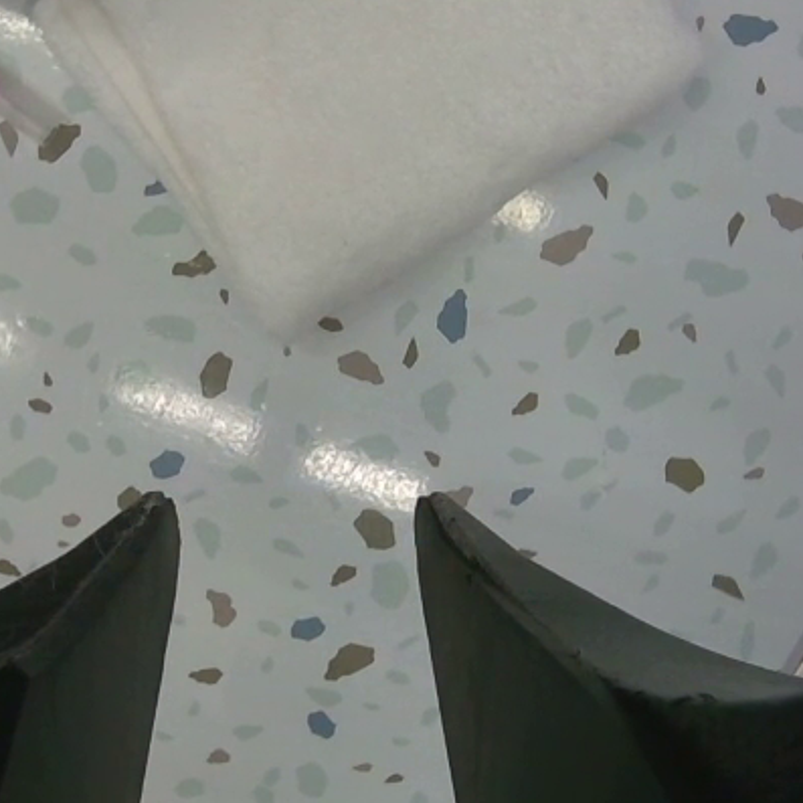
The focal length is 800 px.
Query: Forward gap along the gripper's pointing direction between gripper tips and the white cloth at pixel (340, 81)?
Result: 18.6 centimetres
Query: left or right of the gripper, the white cloth at pixel (340, 81)?
Result: right
